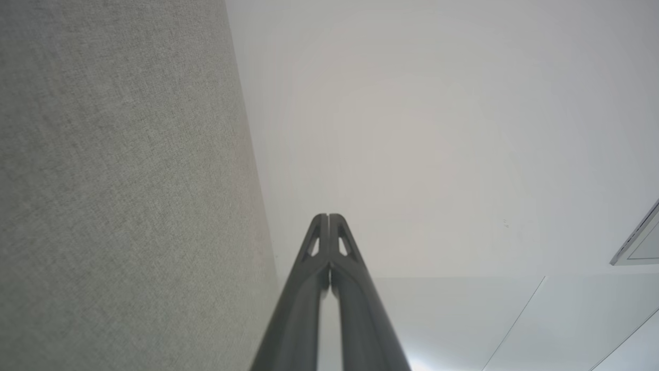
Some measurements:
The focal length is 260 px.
Please report the distance between the lens and the point at (156,182). A rough figure will do. -> I'd say 19 centimeters.
Would you say the point at (60,158) or the point at (144,222) is farther from the camera? -> Probably the point at (144,222).
Please determine how far apart the point at (60,158) and the point at (156,182) are. A rough figure will do. -> The distance is about 7 centimeters.
What is the distance between the camera and the point at (94,347)? A rough figure will do. -> Estimated at 15 centimeters.
Guess how far the point at (67,331) is from the lens. A rough figure will do. -> It's about 13 centimeters away.
camera to the point at (116,142) distance pls
A rough figure will do. -> Roughly 16 centimeters.
